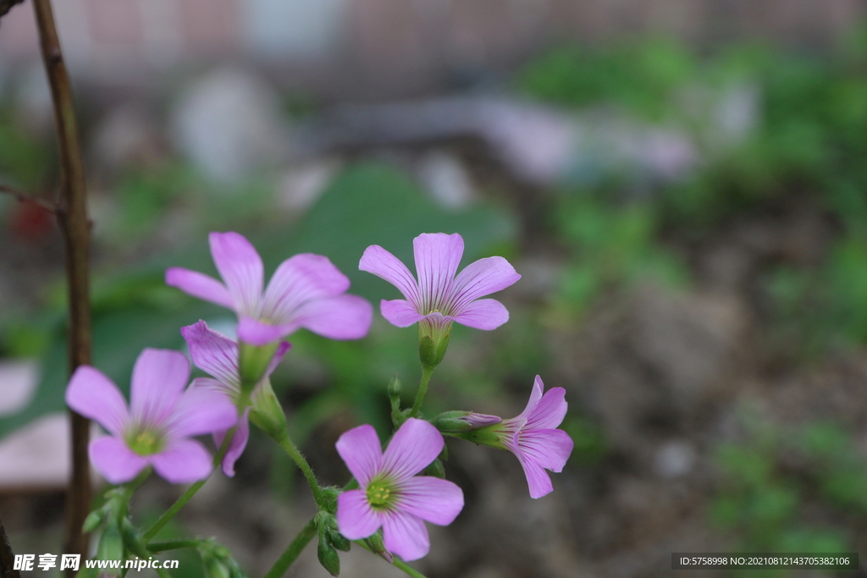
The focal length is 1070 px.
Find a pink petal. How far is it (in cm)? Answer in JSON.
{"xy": [300, 285], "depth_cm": 9.4}
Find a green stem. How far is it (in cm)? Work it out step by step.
Position in the image: (188, 492)
Endpoints: (145, 542), (234, 428)
Span in the image = √((234 - 145)² + (542 - 428)²) = 145 px
Actual span ≈ 1.3 cm
Distance from the camera = focal length × actual span / span in the image = 1070 × 1.3 / 145 = 9.6 cm
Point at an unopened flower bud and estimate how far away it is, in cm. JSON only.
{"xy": [463, 421], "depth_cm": 9.9}
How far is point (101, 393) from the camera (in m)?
0.088
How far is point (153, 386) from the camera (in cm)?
9.1
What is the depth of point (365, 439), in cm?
9.1
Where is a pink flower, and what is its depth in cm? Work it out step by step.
Position in the image: (282, 296)
Endpoints: (169, 268), (370, 317)
Span in the image = √((370 - 169)² + (317 - 268)²) = 207 px
Actual span ≈ 1.8 cm
Distance from the camera = focal length × actual span / span in the image = 1070 × 1.8 / 207 = 9.3 cm
